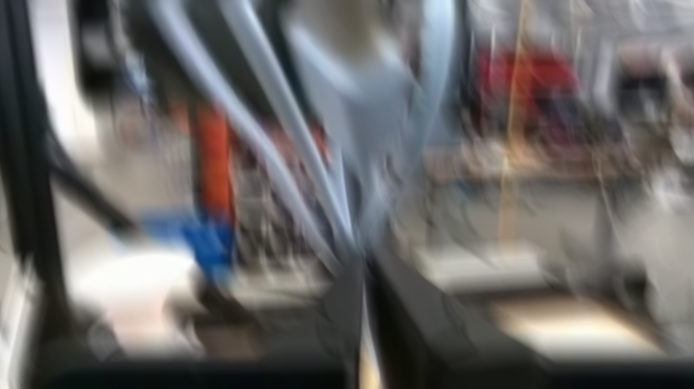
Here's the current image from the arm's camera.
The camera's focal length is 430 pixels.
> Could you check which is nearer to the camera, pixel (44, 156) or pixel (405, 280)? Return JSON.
{"estimate": "pixel (405, 280)"}
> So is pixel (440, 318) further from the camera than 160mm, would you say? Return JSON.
{"estimate": false}
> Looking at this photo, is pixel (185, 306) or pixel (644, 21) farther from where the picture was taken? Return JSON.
{"estimate": "pixel (644, 21)"}
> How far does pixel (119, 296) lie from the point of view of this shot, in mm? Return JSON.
{"estimate_mm": 288}
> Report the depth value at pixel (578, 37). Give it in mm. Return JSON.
{"estimate_mm": 4603}
